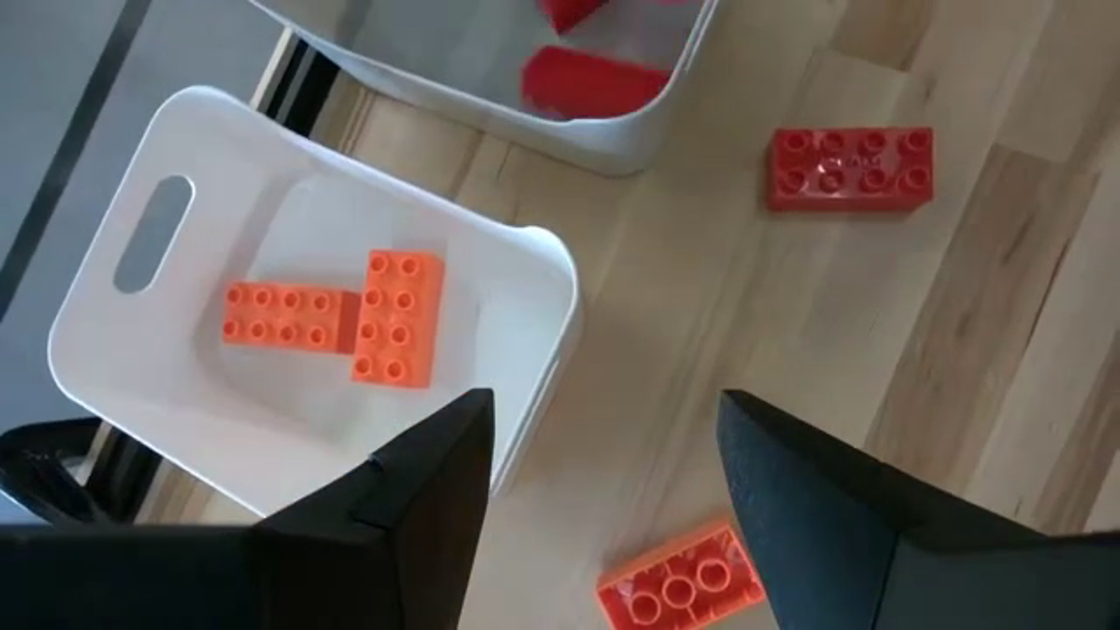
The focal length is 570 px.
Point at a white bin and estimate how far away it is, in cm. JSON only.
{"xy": [254, 413], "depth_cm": 28.8}
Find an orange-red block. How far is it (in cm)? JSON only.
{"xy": [690, 583], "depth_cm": 23.1}
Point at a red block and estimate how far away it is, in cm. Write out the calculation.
Pixel: (842, 168)
Opposite edges: (770, 169), (931, 169)
Span in the image = 931 - 770 = 161 px
Actual span ≈ 6.3 cm
Distance from the camera = focal length · actual span / span in the image = 570 · 6.3 / 161 = 22.3 cm
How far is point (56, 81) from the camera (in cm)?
141.4
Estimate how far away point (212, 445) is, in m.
0.241
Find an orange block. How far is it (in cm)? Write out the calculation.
Pixel: (398, 317)
Opposite edges: (390, 383), (406, 253)
Span in the image = √((406 - 390)² + (383 - 253)²) = 131 px
Actual span ≈ 6.0 cm
Distance from the camera = focal length · actual span / span in the image = 570 · 6.0 / 131 = 26.1 cm
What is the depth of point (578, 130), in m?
0.215
